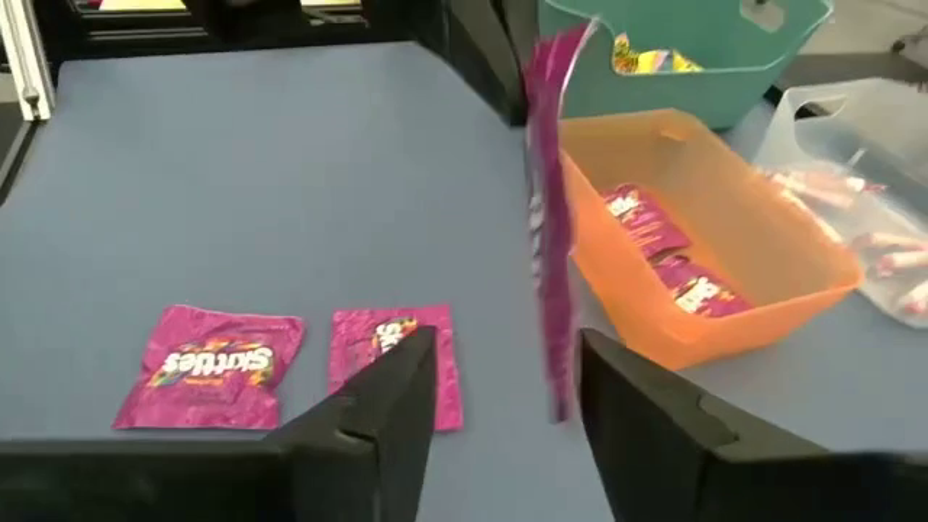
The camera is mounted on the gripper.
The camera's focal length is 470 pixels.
**Question:** For someone standing across from the camera and looking straight back at it, is the magenta-pink candy packet near <656, 234> to the right or left of the magenta packet near <221, 354>?
[A] left
[B] right
**Answer:** [A]

**Question:** If this image were displayed normally, would the magenta packet near <221, 354> show up on the left or right half?
[A] left
[B] right
**Answer:** [A]

**Question:** Which way should the magenta-pink candy packet near <656, 234> slide to get farther from the centre of the photo, right or left?
[A] left
[B] right
**Answer:** [B]

**Question:** Between saying the orange bin near <761, 245> is on the photo's right and saying it is on the photo's left, which is the mistake, the second or the first?
[A] the first
[B] the second
**Answer:** [B]

